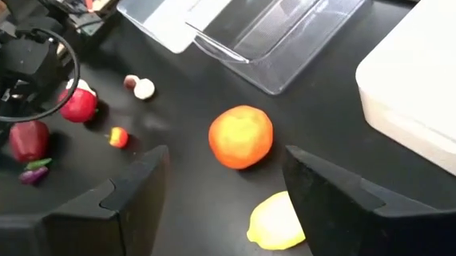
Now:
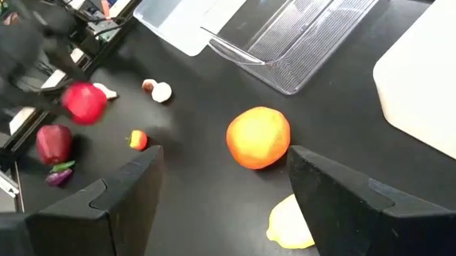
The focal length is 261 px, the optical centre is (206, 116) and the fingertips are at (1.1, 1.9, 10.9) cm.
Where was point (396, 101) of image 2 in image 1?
[380, 102]
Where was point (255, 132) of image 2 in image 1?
[238, 131]
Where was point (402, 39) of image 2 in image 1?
[384, 41]
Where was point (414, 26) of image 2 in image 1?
[397, 29]
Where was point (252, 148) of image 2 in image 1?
[235, 148]
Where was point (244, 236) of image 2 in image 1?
[224, 237]
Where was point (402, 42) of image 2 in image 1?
[385, 44]
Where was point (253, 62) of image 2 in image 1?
[238, 61]
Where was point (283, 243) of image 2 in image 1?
[264, 244]
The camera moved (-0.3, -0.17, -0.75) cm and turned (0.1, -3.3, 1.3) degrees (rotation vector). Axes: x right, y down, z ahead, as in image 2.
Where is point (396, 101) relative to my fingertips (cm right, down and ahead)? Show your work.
Same point in image 1: (380, 102)
Lens distortion: small
With the camera's turn undone = (380, 102) rotated by (-0.1, 3.3, -1.3) degrees = (402, 98)
Shift in x = 402 - 396 = 6 px, too small to triangulate
Depth by eye ≈ 23.4 cm
Right of the camera ≈ 17.3 cm
Down from the camera ≈ -1.3 cm
Offset = (right, down, depth) - fingertips = (17.3, -1.3, 23.4) - (1.1, 1.9, 10.9) = (16.2, -3.2, 12.5) cm
Would the fingertips close on that exact spot? no
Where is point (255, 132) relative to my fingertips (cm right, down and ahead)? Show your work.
Same point in image 1: (238, 131)
Lens distortion: small
With the camera's turn undone = (238, 131) rotated by (-0.1, 3.3, -1.3) degrees = (254, 131)
Shift in x = 254 - 255 = -1 px, too small to triangulate
Depth by eye ≈ 29.2 cm
Right of the camera = (x - centre x) × depth / focal length = (255 - 206) × 29.2 / 261 = 5.5 cm
Down from the camera = (y - centre y) × depth / focal length = (132 - 116) × 29.2 / 261 = 1.8 cm
Offset = (right, down, depth) - fingertips = (5.5, 1.8, 29.2) - (1.1, 1.9, 10.9) = (4.4, -0.1, 18.3) cm
Would the fingertips close on that exact spot? no
